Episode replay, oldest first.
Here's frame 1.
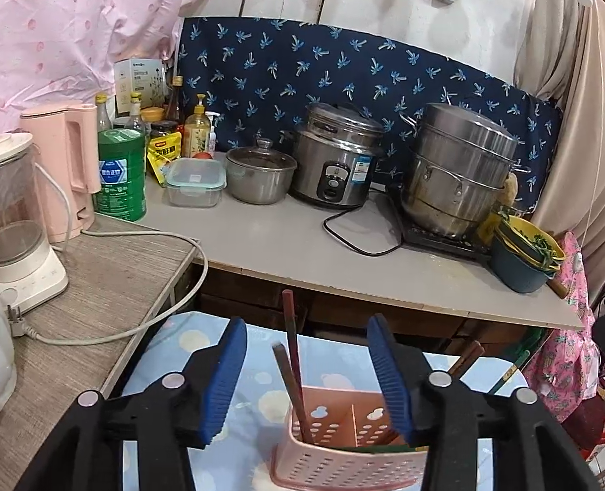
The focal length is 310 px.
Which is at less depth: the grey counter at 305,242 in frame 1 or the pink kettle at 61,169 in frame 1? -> The pink kettle
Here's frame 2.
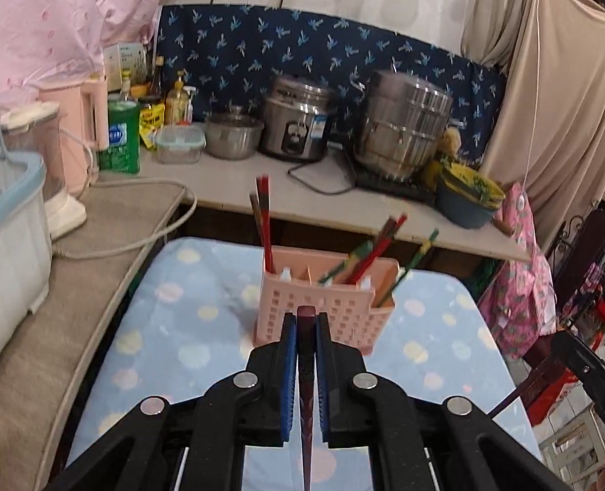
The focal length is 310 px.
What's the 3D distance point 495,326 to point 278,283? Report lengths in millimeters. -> 1042 millimeters
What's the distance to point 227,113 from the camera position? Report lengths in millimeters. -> 858 millimeters
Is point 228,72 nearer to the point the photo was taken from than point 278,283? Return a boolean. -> False
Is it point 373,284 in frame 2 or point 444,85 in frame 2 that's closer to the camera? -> Point 373,284 in frame 2
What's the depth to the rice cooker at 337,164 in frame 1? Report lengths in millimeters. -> 748 millimeters
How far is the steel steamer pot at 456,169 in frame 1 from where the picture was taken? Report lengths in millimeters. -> 640 millimeters
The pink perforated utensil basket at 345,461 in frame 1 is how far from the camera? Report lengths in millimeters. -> 209 millimeters
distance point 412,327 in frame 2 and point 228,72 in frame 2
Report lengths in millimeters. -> 1086 millimeters
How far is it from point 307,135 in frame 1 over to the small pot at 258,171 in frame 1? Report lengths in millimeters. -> 161 millimeters
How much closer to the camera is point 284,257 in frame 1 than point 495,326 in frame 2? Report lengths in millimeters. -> 383 millimeters
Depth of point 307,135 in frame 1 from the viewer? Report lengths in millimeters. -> 753 millimeters
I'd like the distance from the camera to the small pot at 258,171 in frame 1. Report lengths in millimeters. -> 723 millimeters
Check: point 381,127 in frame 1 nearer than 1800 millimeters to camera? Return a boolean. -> True
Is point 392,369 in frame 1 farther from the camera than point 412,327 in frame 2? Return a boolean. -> False
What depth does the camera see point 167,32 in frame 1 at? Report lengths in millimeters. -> 739 millimeters
